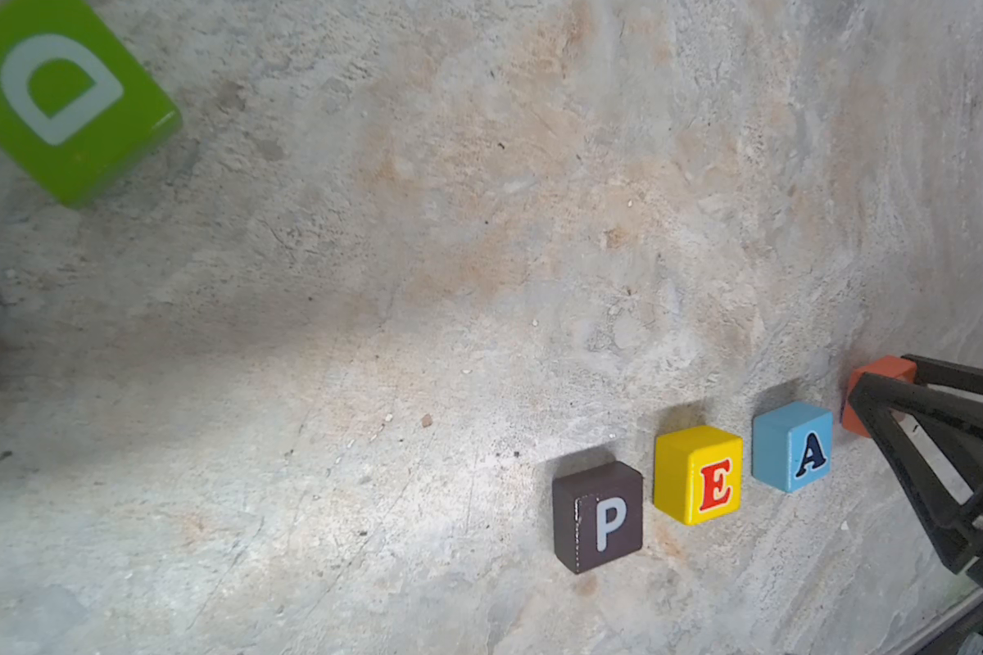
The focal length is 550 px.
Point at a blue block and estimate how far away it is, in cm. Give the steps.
Location: (790, 440)
Edges: (792, 403), (792, 490)
Span in the image = 490 - 403 = 87 px
Real span ≈ 3.5 cm
Distance from the camera = focal length × real span / span in the image = 550 × 3.5 / 87 = 22.1 cm
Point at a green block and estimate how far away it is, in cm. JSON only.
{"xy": [37, 71], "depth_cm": 10.3}
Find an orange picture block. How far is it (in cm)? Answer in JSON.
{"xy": [899, 368], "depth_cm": 26.8}
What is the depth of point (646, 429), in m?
0.214
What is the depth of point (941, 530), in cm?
23.8
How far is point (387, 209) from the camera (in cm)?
15.2
